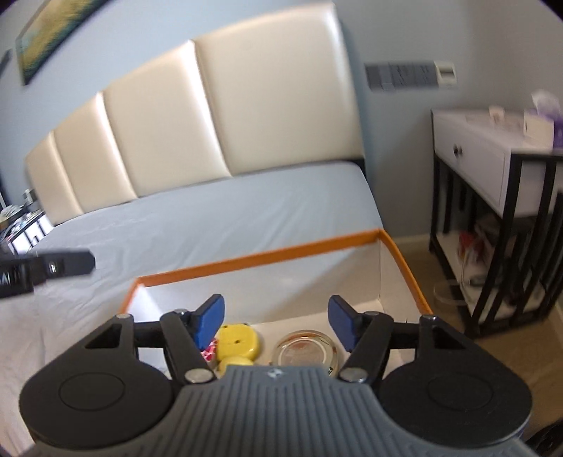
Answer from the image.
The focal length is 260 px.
Between point [254, 115] and the yellow toy at [236, 341], the one more in the foreground is the yellow toy at [236, 341].
The distance between the camera and the cream padded headboard at [211, 119] comes out to 29.6 in.
Going straight from the black-framed white nightstand at [492, 165] to the cream padded headboard at [211, 119] covers 30.5 in.
Point [116, 49] has a depth from the camera of 26.1 in.
The actual distance between point [122, 296] and the pale sheet at [197, 214] is close to 12.6 in.
The range from the camera to the orange-rimmed white box at [268, 256] is 11.4 in.
The black-framed white nightstand at [492, 165] lies at roughly 15.8 in from the camera.
